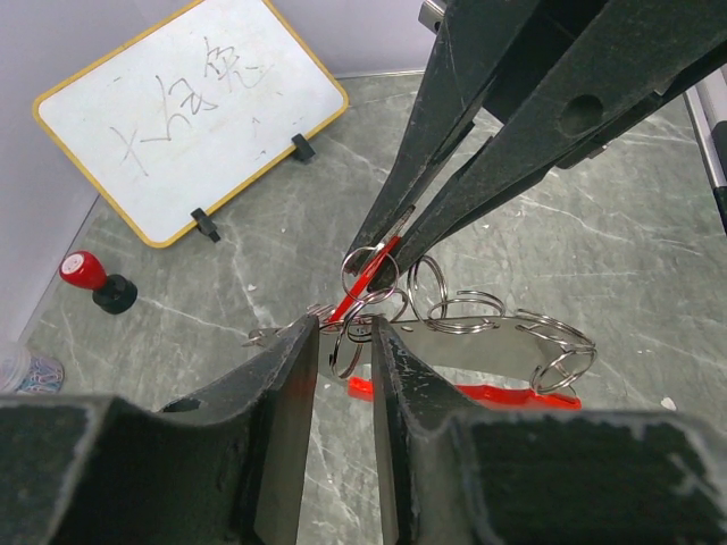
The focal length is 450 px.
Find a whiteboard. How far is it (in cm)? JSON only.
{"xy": [170, 124], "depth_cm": 50.6}
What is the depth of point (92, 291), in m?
0.512
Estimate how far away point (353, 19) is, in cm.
61.2
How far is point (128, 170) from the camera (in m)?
0.490
